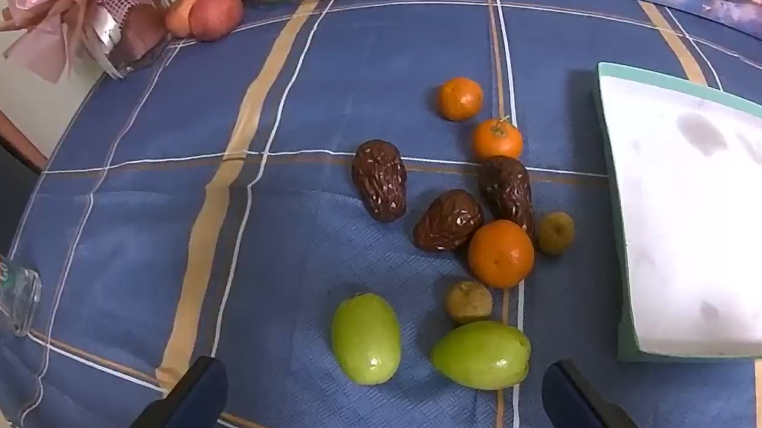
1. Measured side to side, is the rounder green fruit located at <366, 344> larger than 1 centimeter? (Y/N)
Y.
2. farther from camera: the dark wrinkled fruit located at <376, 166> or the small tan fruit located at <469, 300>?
Farther: the dark wrinkled fruit
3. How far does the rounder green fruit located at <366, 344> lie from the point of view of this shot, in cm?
19.0 centimeters.
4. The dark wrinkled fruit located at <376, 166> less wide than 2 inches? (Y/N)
Y.
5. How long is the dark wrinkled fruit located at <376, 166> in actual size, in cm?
I'd guess 5.6 centimeters.
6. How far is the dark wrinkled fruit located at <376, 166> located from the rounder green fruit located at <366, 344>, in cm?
11.3 centimeters or so.
